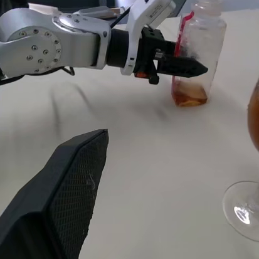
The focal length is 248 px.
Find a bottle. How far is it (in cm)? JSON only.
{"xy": [198, 57], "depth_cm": 34.8}
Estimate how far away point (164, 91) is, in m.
0.422
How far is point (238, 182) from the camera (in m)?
0.279
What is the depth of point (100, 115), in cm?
36.8
